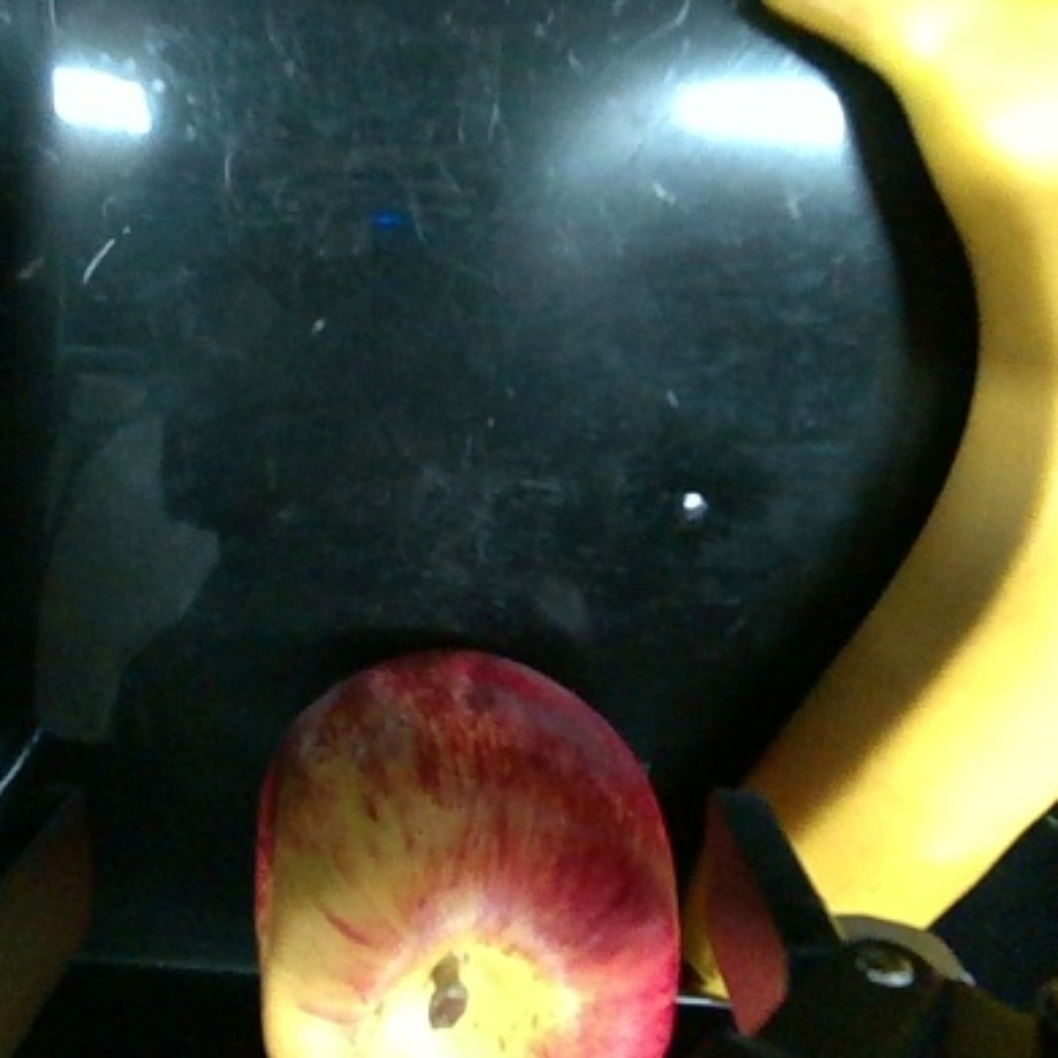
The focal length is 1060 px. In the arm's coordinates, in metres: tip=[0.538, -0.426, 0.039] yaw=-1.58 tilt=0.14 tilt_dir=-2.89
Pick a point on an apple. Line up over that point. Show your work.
Apple: pixel (459, 874)
Spot straight below the gripper: (398, 848)
Offset right in the image ≈ 0.009 m
Offset up in the image ≈ 0.009 m, after correcting for the viewing angle (in raw pixels, the point is below the landing spot)
Image right, in the arm's axes = (cos(yaw), sin(yaw)) = (cos(-1.58), sin(-1.58)) = (-0.009, -1.000)
Image up, in the arm's axes = (-sin(yaw), cos(yaw)) = (1.000, -0.009)
Move = offset right × image right + offset up × image up = 0.009 × (-0.009, -1.000) + 0.009 × (1.000, -0.009) = (0.009, -0.009) m
New position = tip + move = (0.538, -0.426) + (0.009, -0.009) = (0.547, -0.435) m
Distance to move = √(0.009² + (-0.009)²) = 0.013 m
Lined up already (within 0.02 m)? 0.013 < 0.02, so yes
